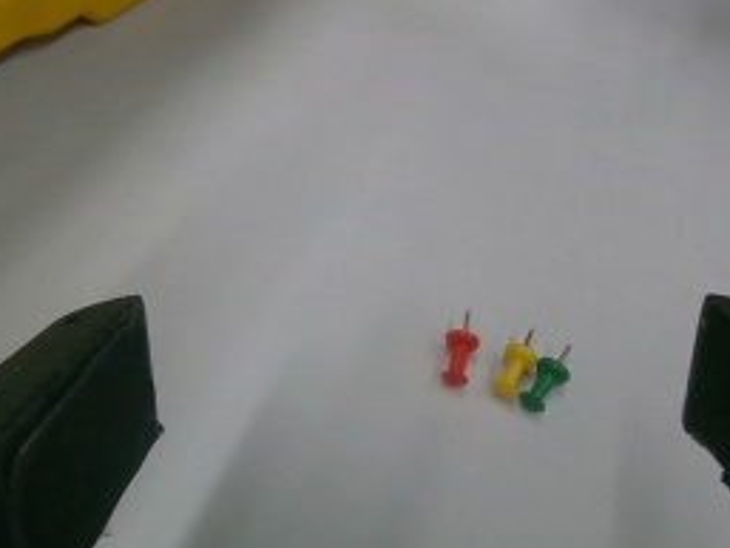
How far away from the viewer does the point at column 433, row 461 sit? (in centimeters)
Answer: 14.7 cm.
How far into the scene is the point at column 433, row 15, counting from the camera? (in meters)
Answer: 0.271 m.
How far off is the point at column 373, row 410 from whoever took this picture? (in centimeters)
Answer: 15.3 cm.
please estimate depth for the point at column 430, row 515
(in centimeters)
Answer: 13.9 cm.
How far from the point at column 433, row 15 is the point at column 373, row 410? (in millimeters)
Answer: 191 mm.
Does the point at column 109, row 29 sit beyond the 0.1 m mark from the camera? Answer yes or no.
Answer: Yes.
